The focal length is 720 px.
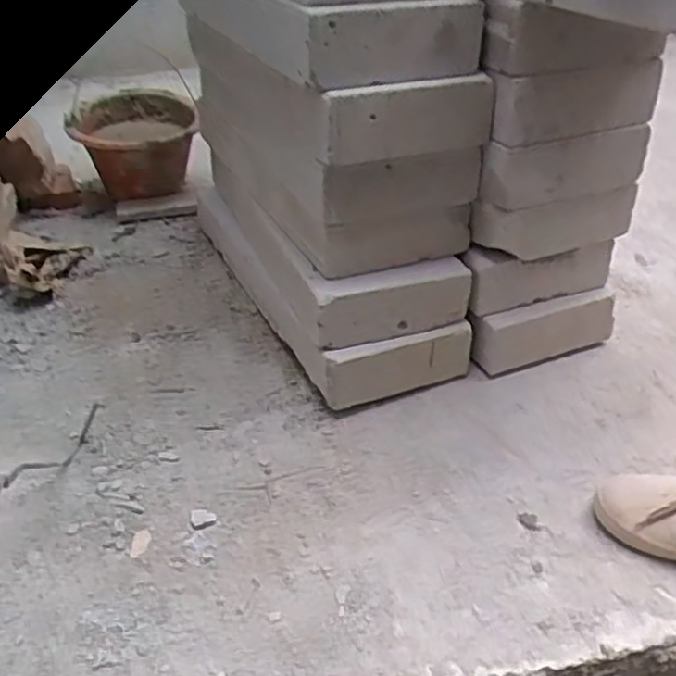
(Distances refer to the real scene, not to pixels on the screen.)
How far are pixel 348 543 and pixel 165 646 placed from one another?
0.20 m

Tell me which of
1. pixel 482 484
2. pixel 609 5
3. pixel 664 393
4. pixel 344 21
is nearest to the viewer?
pixel 609 5

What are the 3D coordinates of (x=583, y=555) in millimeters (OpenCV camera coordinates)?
(252, 223, 740)

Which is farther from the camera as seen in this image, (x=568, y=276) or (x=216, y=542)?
(x=568, y=276)

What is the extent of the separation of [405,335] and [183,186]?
2.810 ft

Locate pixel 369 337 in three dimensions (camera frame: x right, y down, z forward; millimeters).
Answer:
(39, -1, 896)

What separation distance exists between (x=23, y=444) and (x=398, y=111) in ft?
1.97

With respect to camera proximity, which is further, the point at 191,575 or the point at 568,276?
the point at 568,276

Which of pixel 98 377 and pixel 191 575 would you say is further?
pixel 98 377

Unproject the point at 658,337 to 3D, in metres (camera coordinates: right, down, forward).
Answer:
(0.469, -0.001, 1.053)

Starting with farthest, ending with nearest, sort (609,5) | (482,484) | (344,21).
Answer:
(482,484) → (344,21) → (609,5)

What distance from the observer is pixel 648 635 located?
673 mm

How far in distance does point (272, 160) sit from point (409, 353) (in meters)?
0.30

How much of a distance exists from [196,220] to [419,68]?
0.79 metres

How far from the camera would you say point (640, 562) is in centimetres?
72.9

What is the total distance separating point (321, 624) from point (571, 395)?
44.7 centimetres

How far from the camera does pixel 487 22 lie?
2.506ft

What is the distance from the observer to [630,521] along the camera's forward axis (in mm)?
730

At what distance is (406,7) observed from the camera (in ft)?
2.45

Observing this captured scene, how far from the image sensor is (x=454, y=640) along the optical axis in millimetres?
666

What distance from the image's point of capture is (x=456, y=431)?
891 mm

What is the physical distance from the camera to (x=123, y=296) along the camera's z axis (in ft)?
3.96

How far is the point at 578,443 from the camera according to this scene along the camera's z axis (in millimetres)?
865
